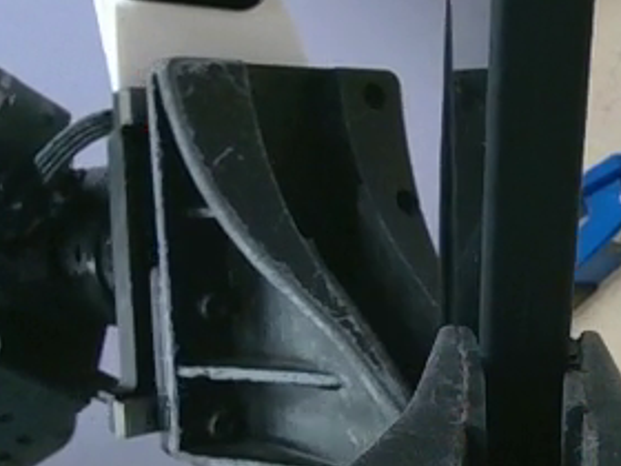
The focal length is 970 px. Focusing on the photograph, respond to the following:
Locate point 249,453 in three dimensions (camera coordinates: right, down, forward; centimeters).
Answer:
(-1.3, 5.3, 24.0)

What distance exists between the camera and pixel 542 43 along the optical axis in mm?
103

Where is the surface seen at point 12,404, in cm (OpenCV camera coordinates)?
(-9.7, 5.8, 35.5)

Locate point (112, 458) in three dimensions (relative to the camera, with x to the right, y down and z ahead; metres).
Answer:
(-0.148, 0.176, 0.801)

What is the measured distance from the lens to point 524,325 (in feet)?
0.366

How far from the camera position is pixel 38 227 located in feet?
1.043

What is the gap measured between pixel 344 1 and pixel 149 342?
1.838 ft

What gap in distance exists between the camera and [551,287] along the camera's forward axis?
111 millimetres

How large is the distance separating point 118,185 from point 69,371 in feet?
0.367

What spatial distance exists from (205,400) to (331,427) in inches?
1.48

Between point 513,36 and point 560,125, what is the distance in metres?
0.011

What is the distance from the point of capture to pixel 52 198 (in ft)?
1.039

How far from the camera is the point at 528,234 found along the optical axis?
0.110 meters

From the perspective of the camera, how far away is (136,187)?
261 millimetres

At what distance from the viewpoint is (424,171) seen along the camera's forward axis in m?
0.798

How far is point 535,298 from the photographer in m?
0.111
